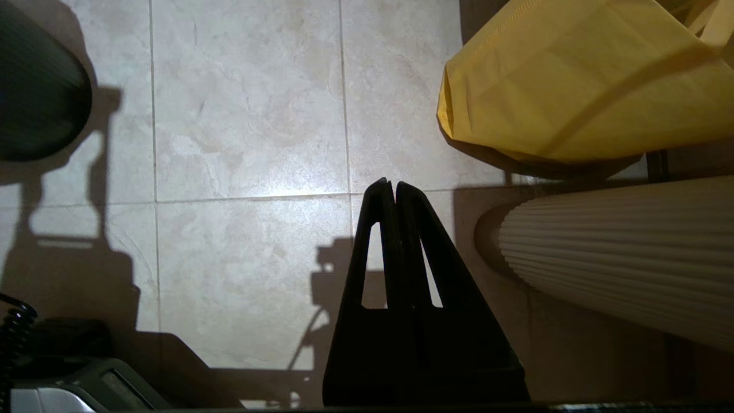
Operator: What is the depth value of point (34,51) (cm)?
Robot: 44.3 centimetres.
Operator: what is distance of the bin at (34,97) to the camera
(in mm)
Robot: I'd estimate 454 millimetres.
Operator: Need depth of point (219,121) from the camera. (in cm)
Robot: Close to 58.5 centimetres.
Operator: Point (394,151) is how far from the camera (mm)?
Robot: Around 622 millimetres.
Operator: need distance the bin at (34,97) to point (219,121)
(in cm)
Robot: It comes to 22.2 centimetres.
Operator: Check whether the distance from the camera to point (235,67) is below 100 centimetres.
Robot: Yes
